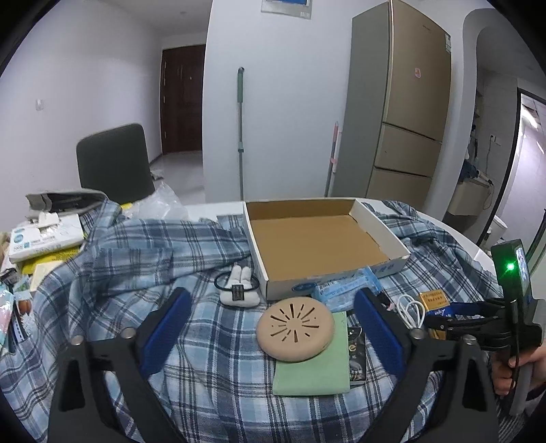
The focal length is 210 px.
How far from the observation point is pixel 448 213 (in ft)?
4.547

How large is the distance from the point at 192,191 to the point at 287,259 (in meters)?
2.202

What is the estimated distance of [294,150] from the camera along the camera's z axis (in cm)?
135.4

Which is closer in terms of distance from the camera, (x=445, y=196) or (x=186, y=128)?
(x=445, y=196)

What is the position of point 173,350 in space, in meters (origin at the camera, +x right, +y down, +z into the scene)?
(-0.102, 0.123, 0.171)

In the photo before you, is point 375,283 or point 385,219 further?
point 385,219

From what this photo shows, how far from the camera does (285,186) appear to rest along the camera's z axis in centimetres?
149.4

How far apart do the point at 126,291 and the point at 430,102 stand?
1452 mm

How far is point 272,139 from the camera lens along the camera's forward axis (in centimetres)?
129.4

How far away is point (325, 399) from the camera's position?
0.147 m

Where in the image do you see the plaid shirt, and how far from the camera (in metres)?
[137,259], 0.230 metres

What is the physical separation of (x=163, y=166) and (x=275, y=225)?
3.295m

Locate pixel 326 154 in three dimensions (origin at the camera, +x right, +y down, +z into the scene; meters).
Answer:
(0.381, -0.539, 1.403)

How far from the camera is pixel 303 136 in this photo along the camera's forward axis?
1.309 metres

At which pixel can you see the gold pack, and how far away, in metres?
(434, 299), 0.232 metres

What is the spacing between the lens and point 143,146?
794 mm

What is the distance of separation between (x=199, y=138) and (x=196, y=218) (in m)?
3.702

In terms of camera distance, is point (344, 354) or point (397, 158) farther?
point (397, 158)

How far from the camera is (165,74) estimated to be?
2638 mm
